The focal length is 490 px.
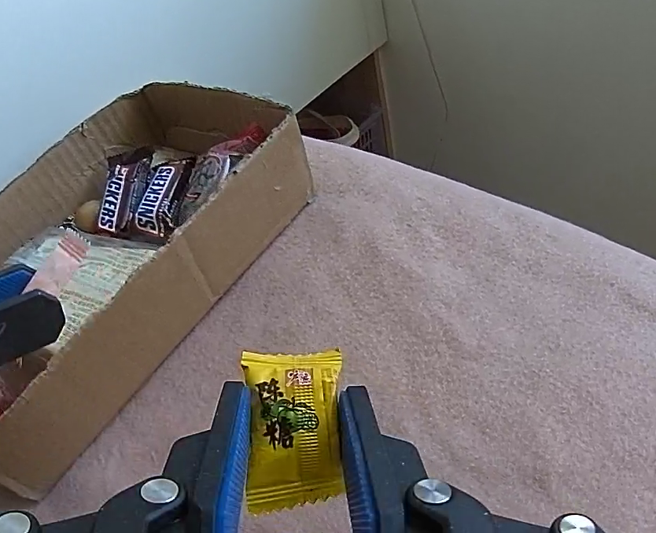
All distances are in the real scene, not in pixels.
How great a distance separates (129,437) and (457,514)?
0.631ft

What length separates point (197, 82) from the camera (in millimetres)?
476

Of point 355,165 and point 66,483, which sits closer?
point 66,483

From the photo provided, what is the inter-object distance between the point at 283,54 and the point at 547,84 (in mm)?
352

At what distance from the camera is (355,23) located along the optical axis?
642 mm

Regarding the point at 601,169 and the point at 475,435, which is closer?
the point at 475,435

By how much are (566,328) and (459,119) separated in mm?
570

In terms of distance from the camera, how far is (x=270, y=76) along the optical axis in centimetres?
55.8

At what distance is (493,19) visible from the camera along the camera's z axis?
22.00 inches

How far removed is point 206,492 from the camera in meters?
0.076

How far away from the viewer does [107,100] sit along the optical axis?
1.310 ft

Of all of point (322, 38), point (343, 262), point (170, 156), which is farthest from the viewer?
point (322, 38)

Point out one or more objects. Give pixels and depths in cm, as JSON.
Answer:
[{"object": "yellow candy packet", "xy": [292, 432], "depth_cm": 11.6}, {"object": "pink blanket", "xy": [561, 370], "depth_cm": 20.0}, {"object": "box", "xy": [221, 258], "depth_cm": 24.8}]

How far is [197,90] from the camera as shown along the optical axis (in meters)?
0.310

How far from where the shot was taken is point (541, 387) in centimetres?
19.8

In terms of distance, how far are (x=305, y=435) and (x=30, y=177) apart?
0.963 ft

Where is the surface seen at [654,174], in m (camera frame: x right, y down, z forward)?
(0.452, -0.126, 0.547)

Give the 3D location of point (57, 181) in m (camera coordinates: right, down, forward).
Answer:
(-0.198, -0.064, 0.313)
